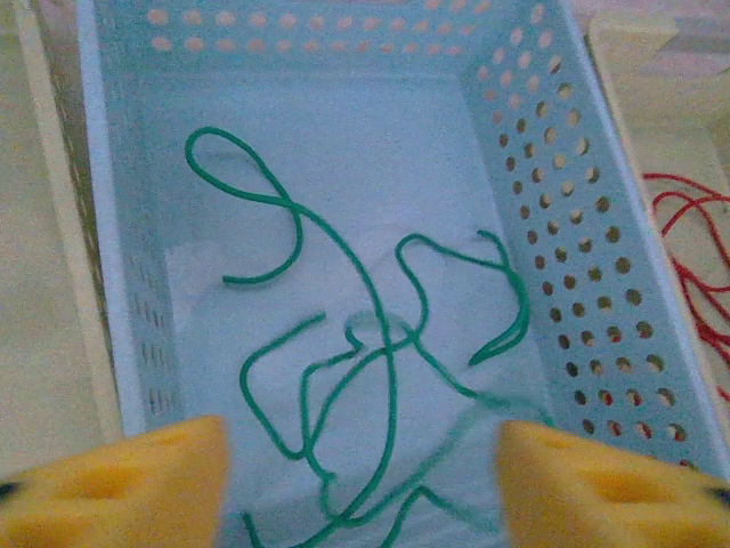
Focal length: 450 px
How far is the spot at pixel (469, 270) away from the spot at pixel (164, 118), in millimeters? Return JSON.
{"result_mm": 179}
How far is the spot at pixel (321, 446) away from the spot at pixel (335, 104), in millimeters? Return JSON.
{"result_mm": 183}
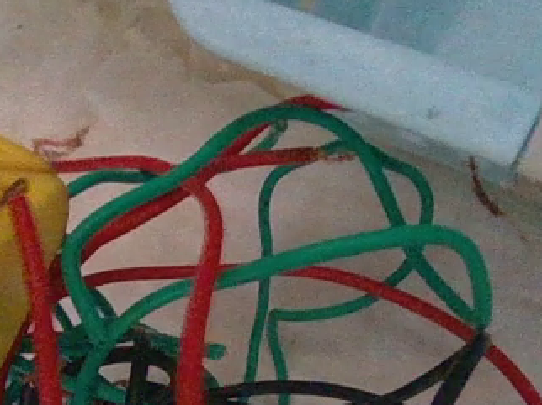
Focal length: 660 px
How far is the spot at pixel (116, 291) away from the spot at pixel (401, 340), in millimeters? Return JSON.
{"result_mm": 84}
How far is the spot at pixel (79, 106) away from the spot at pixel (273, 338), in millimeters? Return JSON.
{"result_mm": 100}
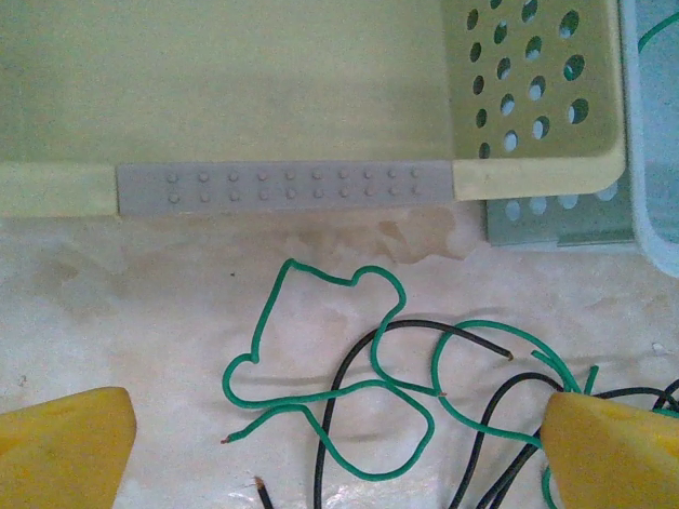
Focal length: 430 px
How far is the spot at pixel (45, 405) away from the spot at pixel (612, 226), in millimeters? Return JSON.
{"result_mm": 160}
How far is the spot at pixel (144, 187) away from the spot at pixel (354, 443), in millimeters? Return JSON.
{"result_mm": 142}
